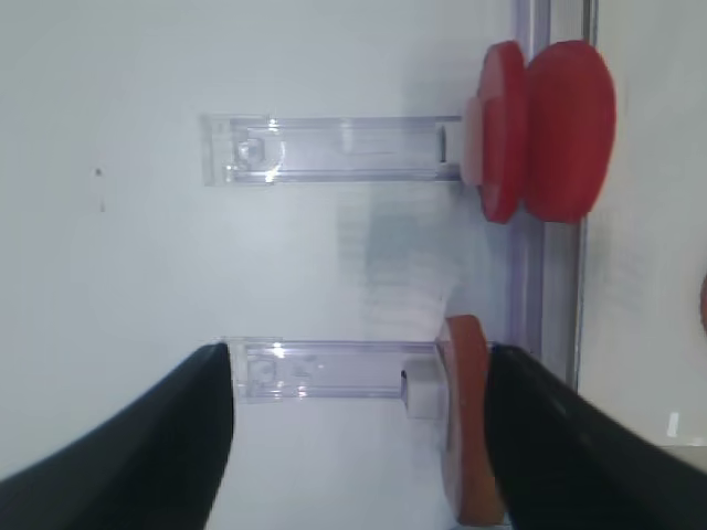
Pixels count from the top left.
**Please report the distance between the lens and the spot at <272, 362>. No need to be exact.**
About 320 millimeters.

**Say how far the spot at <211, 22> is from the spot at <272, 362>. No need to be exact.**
It comes to 193 millimeters.

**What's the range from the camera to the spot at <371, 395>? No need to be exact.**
Maybe 321 millimeters.

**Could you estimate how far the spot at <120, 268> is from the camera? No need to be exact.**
Depth: 315 millimeters.

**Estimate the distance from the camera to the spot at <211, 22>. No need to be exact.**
Looks like 291 millimeters.

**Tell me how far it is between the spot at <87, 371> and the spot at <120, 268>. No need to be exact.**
It's about 67 millimeters.

